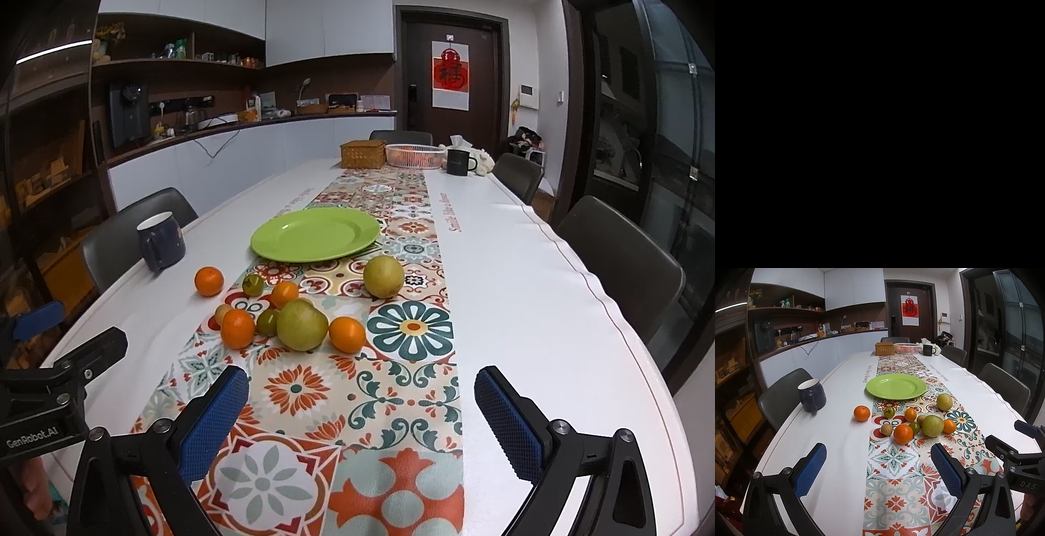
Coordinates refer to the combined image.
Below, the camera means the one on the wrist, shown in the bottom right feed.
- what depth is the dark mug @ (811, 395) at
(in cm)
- 32.7 cm.
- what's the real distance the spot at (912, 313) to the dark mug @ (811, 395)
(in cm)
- 254.9 cm.
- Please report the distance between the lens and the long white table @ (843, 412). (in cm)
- 36.4 cm.
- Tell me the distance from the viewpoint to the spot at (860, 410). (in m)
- 0.308 m.
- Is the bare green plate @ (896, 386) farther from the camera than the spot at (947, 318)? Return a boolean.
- False
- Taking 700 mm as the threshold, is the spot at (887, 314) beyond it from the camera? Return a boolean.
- True
